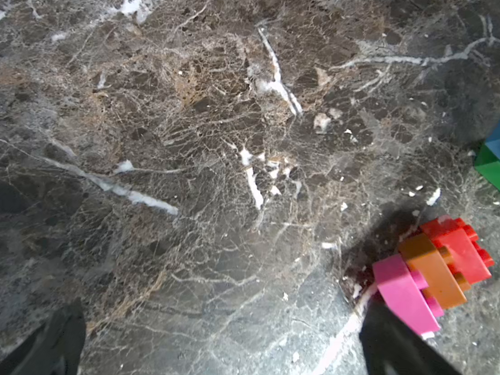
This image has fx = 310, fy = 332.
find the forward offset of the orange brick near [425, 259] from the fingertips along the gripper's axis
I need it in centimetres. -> approximately 7.3 centimetres
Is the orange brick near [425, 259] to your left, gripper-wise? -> nope
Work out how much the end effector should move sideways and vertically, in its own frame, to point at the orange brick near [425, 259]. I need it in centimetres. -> right 12.6 centimetres / down 5.3 centimetres
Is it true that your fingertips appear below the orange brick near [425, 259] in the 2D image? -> yep
